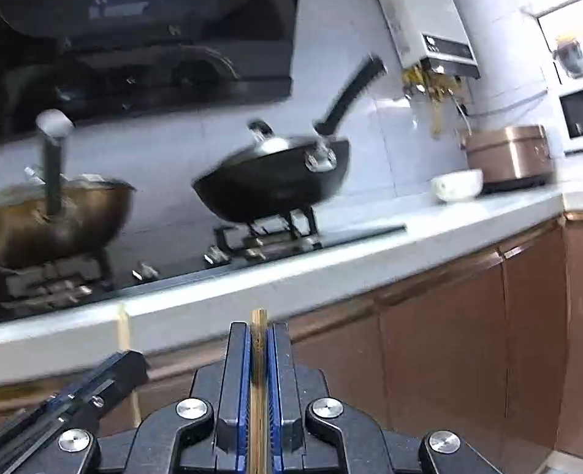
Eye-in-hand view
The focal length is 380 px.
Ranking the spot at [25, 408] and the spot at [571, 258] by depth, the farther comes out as the spot at [571, 258].
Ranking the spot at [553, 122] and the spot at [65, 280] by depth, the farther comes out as the spot at [553, 122].
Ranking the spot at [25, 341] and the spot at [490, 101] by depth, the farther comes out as the spot at [490, 101].
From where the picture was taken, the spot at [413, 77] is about 121.8 cm away.
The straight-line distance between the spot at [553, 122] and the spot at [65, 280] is 154.5 cm.
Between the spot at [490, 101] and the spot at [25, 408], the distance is 165.6 cm.
